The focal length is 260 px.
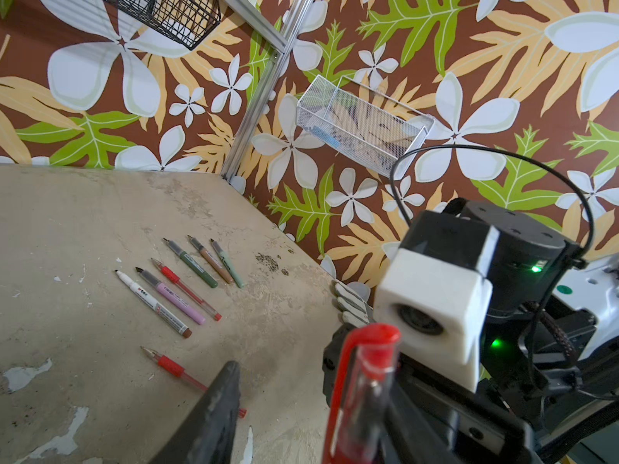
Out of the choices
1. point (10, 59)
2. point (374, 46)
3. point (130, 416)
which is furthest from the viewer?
point (374, 46)

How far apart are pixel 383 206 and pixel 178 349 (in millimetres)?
536

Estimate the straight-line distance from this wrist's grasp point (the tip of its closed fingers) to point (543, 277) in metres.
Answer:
0.158

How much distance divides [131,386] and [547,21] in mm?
844

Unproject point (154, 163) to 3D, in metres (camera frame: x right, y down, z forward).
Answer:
(-0.382, -0.157, 0.628)

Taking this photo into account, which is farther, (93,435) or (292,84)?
(292,84)

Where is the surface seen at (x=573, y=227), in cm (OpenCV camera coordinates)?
(51.9, -0.8, 52.4)

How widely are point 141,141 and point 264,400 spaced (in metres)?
0.557

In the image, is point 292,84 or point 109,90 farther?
point 292,84

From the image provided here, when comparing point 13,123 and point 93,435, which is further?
point 13,123

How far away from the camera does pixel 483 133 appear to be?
1.842ft

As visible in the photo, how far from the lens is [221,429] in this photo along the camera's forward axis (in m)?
0.074

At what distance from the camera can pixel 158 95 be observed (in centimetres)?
53.9

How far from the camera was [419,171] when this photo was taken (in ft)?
2.047

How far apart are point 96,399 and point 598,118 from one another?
32.99 inches

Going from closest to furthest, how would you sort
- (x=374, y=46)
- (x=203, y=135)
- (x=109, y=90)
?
(x=109, y=90) < (x=374, y=46) < (x=203, y=135)

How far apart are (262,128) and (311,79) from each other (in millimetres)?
197

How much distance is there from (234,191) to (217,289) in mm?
394

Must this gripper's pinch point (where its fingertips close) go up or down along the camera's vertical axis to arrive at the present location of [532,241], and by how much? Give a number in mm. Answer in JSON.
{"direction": "up", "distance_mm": 45}

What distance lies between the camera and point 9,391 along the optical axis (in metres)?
0.210

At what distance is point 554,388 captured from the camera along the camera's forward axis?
0.635 ft

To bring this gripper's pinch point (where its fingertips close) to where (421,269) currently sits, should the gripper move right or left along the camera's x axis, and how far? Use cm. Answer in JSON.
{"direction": "right", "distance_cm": 4.3}

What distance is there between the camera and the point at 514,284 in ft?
0.524

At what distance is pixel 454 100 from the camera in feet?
1.884

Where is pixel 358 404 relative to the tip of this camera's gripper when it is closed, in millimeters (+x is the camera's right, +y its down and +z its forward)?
(15, -8, -28)

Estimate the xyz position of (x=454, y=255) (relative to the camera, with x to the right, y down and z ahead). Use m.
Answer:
(0.051, 0.008, 0.094)

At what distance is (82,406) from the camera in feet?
0.750
